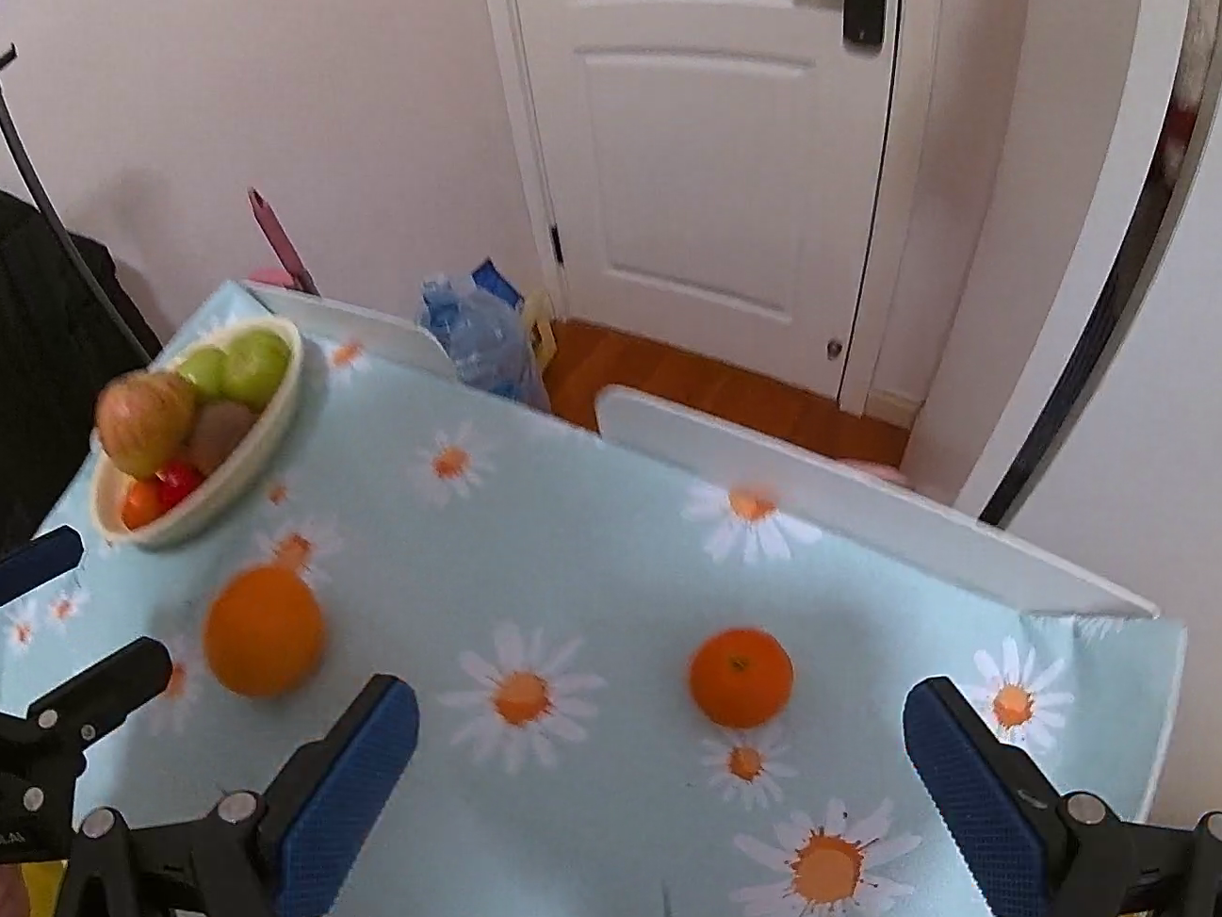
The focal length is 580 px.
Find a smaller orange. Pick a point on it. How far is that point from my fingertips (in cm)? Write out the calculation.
Where the fingertips would meet: pixel (660, 679), depth ≈ 12.9 cm
Smaller orange: pixel (741, 674), depth ≈ 18.6 cm
Forward = object depth − fingertip depth = 18.6 − 12.9 = 5.7 cm
Right of the fingertips ≈ 2.7 cm
Down from the fingertips ≈ 1.5 cm
Distance = √(forward² + right² + down²) = √(5.7² + 2.7² + 1.5²) = 6.5 cm
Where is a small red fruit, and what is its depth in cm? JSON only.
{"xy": [181, 478], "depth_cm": 25.5}
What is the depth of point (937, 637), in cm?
21.4
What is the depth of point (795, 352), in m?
1.251
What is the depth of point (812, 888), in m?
0.167
